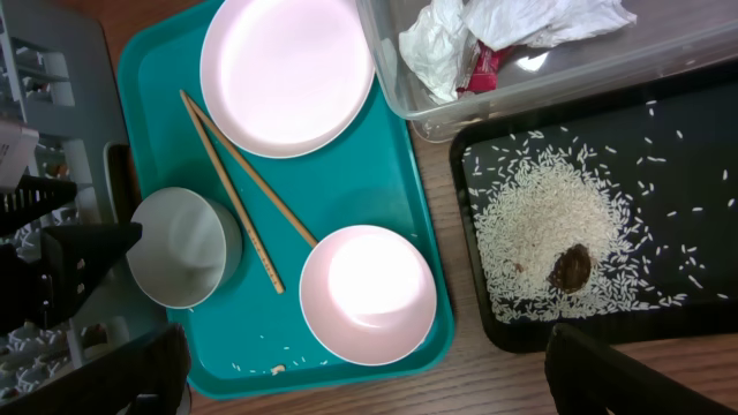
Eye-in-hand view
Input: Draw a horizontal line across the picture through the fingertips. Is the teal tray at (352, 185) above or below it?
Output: above
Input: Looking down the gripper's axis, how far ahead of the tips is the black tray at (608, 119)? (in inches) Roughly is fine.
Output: approx. 9 inches
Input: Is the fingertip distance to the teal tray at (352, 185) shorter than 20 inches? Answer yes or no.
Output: yes
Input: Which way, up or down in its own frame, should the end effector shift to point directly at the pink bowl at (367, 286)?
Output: down
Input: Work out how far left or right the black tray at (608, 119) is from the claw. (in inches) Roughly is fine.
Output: right 8 inches
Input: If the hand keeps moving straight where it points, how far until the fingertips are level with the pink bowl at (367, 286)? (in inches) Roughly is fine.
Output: approx. 9 inches
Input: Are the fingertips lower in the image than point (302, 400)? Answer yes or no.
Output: no
